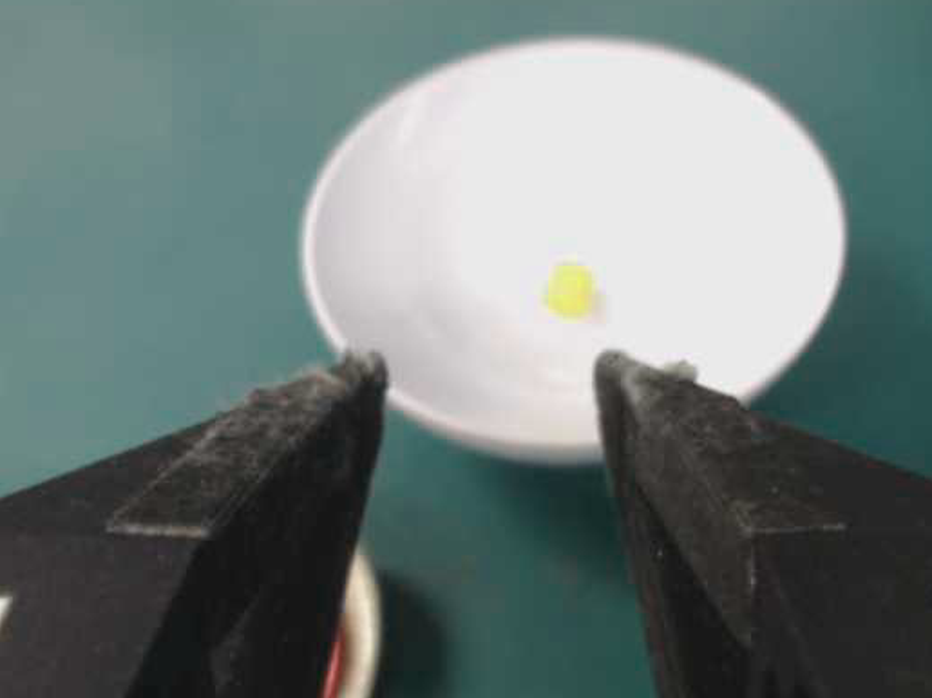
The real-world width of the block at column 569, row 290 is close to 1.7 cm.
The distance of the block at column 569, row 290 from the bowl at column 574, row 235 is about 3.1 cm.
